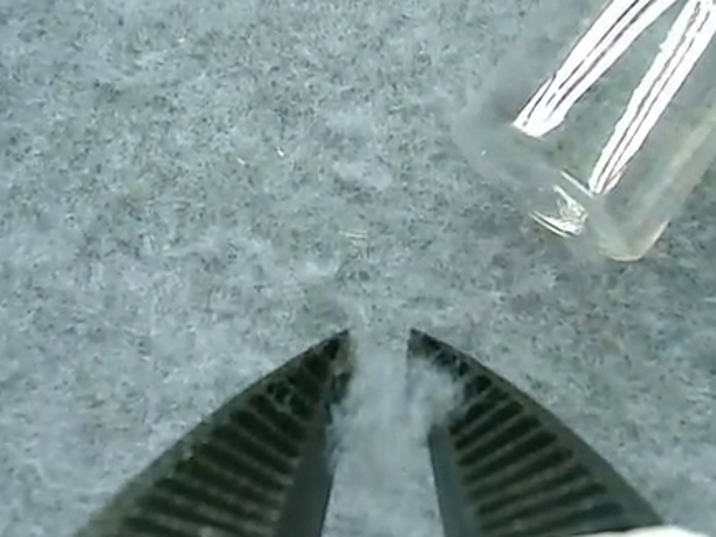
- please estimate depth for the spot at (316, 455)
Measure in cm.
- 11.1 cm
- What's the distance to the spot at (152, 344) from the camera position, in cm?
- 16.8 cm
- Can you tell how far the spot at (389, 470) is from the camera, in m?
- 0.152 m
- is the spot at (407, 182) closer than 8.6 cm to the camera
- No
